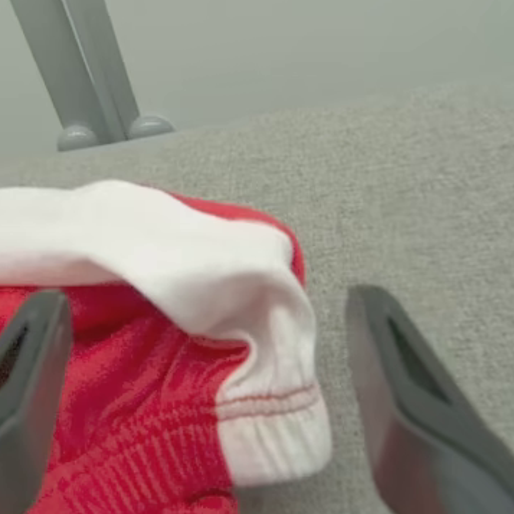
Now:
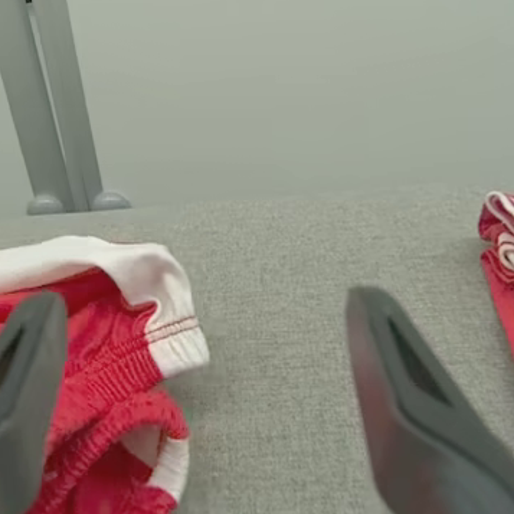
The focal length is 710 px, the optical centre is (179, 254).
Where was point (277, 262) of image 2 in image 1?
[361, 197]
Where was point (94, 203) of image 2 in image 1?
[131, 130]
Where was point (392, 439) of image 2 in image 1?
on the gripper
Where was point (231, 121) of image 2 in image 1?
[284, 13]
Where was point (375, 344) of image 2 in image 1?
on the gripper
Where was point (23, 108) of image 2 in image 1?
[36, 26]
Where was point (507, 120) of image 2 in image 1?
out of view
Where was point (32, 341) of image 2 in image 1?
on the gripper
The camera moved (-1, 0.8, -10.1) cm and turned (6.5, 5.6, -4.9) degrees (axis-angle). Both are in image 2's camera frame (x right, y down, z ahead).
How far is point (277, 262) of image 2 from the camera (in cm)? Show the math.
In image 1: (361, 197)
Lens distortion: small
With the camera's turn undone = (361, 197) rotated by (-6.5, -5.6, 4.9) degrees = (289, 290)
Disparity in y = 290 - 262 = 28 px
Pixels from centre = 290 - 254 = 36 px
Depth = (focal length · move down - pixels from centre · move ahead) / disparity = (710 · 0.8 - 36 · (-10.1)) / 28 = (568 - (-363.6)) / 28 = 931.6 / 28 = 33.3 cm
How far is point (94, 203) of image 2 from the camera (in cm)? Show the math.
In image 1: (131, 130)
Lens distortion: small
With the camera's turn undone = (131, 130) rotated by (-6.5, -5.6, 4.9) degrees = (69, 204)
Disparity in x = 69 - 94 = -25 px
Pixels from centre = 69 - 179 = -110 px
Depth = (focal length · move right - pixels from centre · move ahead) / disparity = (710 · (-1) - (-110) · (-10.1)) / (-25) = (-710 - 1111) / (-25) = -1821 / (-25) = 72.8 cm
